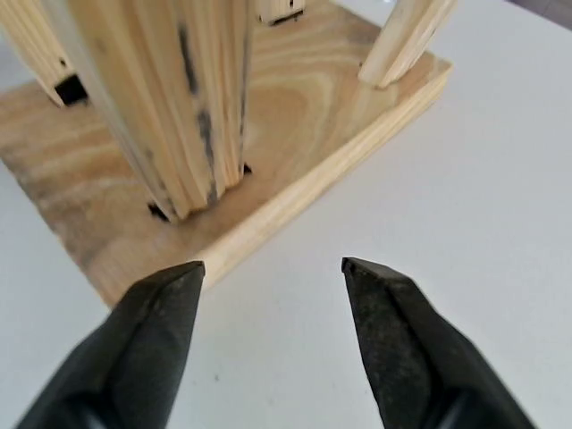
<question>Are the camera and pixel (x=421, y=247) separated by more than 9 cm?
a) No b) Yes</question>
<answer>b</answer>
